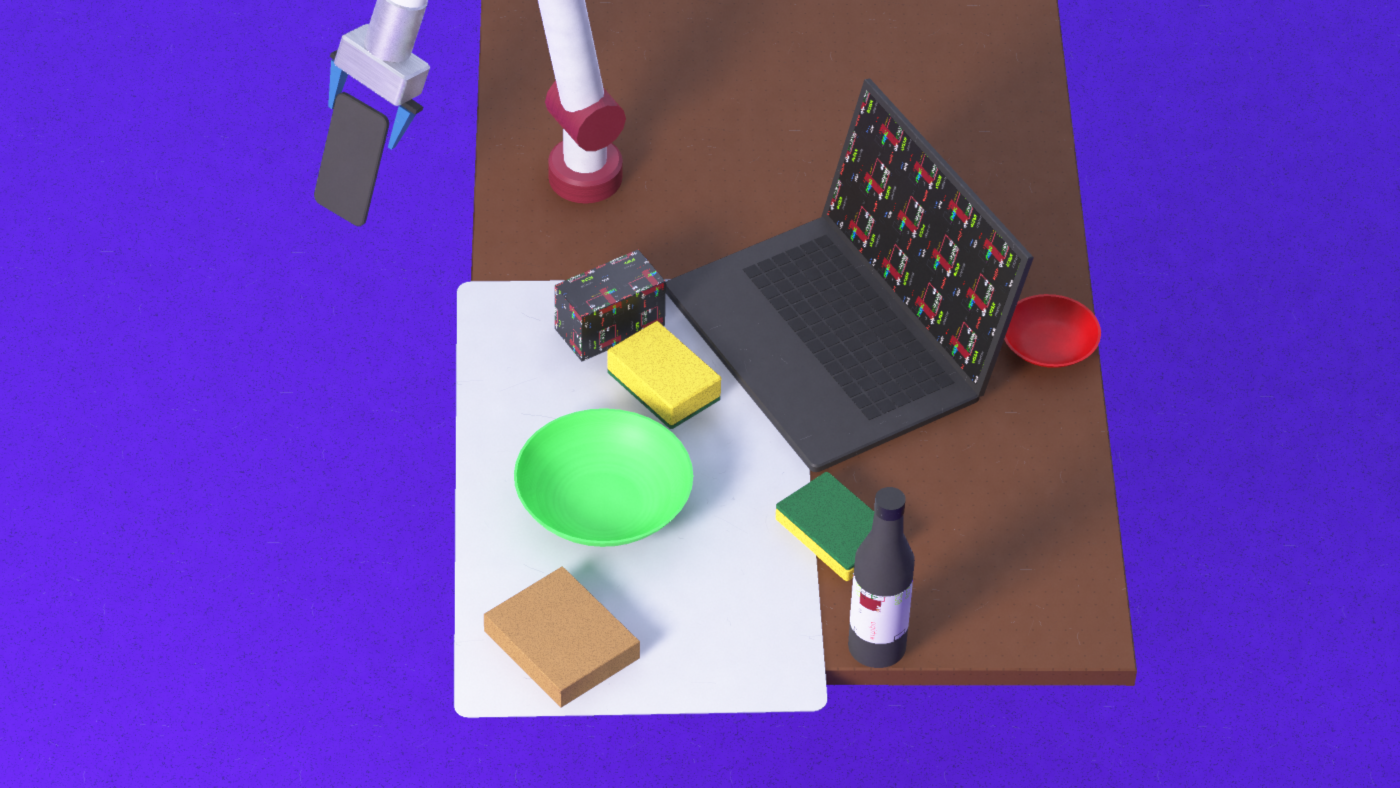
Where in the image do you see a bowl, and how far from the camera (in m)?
[1052,331], 4.174 m

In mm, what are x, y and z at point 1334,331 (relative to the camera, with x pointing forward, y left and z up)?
(5332, -901, 89)

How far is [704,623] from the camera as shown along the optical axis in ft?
12.745

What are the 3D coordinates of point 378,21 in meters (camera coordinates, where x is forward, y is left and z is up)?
(3.958, 0.339, 0.393)

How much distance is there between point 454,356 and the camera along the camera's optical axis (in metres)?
5.262

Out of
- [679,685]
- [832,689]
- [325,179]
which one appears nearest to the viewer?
[679,685]

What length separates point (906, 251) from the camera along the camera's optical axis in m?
4.151

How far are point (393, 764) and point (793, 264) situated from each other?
3.177ft

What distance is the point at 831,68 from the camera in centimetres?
446.5

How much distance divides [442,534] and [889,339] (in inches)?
42.58

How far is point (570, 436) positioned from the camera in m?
4.020

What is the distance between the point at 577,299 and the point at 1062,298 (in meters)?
0.545

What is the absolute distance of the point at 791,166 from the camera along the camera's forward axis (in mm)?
4350

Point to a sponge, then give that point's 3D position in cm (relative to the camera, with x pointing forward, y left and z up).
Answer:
(827,521), at (395.0, -13.4, -13.4)

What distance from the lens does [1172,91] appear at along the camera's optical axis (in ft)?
18.583

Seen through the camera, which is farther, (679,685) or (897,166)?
(897,166)

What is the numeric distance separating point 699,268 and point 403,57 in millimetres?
446

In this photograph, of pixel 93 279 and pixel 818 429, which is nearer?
pixel 818 429

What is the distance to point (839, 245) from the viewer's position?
167.13 inches
